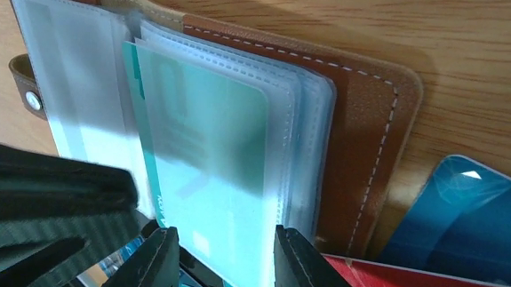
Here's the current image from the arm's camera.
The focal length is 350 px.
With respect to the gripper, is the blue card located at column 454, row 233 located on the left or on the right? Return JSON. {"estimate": "right"}
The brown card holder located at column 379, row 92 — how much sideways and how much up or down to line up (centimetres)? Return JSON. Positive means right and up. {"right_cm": 3.0, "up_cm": 4.7}
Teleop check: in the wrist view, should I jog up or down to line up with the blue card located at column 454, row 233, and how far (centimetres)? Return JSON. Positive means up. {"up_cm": 2.1}
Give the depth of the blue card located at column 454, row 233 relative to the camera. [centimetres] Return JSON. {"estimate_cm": 7.1}
